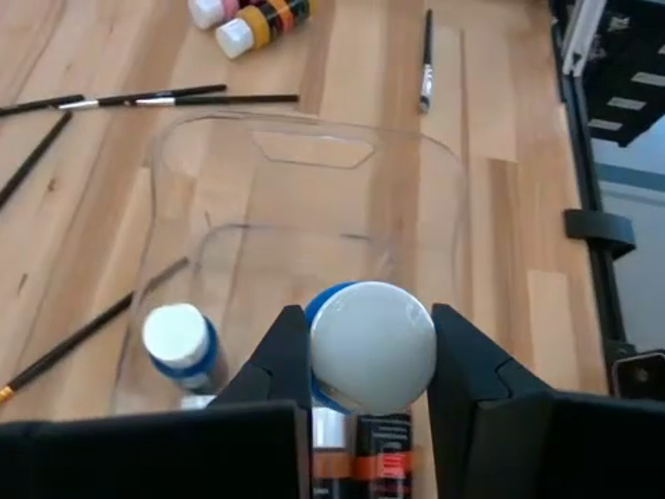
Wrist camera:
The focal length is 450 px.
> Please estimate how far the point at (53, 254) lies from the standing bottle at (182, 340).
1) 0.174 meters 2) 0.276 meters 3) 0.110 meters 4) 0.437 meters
1
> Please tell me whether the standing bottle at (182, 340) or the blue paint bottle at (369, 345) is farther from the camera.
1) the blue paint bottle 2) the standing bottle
2
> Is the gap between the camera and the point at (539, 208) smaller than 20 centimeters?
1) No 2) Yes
1
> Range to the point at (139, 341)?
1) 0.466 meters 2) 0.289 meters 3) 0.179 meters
2
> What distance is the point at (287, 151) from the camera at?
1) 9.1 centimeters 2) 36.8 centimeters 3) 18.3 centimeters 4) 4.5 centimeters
2
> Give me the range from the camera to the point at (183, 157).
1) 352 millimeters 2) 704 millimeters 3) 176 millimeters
1
